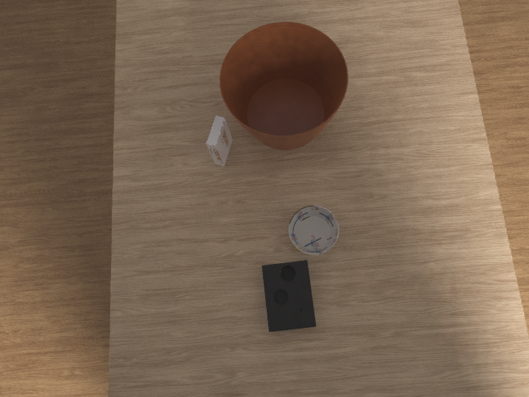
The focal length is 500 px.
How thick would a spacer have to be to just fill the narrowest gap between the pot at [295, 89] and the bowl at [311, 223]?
0.120 m
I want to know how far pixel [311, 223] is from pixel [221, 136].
0.240 m
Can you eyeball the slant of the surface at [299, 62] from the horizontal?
76°
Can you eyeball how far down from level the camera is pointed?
73°
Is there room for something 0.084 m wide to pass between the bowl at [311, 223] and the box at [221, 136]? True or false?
true
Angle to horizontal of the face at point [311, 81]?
74°
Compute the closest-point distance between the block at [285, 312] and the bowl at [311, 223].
0.012 m
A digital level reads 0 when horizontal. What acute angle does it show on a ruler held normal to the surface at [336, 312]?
90°
